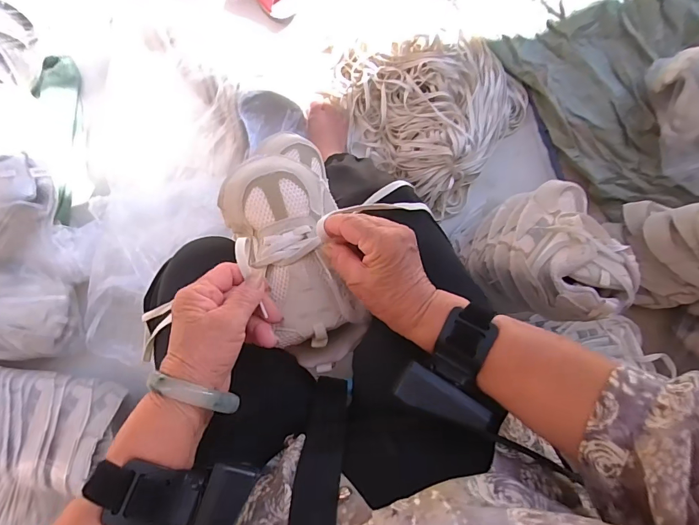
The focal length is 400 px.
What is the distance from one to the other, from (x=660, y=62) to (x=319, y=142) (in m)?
0.762

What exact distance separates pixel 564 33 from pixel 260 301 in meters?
0.945

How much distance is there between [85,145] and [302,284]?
2.322ft

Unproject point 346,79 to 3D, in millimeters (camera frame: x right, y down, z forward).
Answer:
(-8, -388, 846)

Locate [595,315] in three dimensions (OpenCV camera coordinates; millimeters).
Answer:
(290, 62, 481)

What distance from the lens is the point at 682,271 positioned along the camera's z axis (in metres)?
0.712

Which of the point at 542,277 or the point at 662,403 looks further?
the point at 542,277

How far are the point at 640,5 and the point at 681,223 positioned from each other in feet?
1.925

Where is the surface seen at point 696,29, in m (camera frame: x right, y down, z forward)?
(0.736, -0.494, 0.870)

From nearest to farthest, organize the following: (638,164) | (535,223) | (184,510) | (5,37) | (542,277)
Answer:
(184,510), (542,277), (535,223), (5,37), (638,164)

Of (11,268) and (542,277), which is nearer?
(542,277)

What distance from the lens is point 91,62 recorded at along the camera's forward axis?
838 mm

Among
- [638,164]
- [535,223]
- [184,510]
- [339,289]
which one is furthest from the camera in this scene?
[638,164]

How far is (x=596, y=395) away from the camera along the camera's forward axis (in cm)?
25.2

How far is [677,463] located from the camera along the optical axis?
8.24 inches

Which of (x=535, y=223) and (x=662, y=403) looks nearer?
(x=662, y=403)

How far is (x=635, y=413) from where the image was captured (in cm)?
24.0

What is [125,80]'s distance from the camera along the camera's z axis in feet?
2.359

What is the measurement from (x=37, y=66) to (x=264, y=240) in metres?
0.796

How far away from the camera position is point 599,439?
0.249 m

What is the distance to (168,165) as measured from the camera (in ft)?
2.567

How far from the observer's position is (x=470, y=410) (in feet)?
0.960

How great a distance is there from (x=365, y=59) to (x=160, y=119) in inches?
16.65
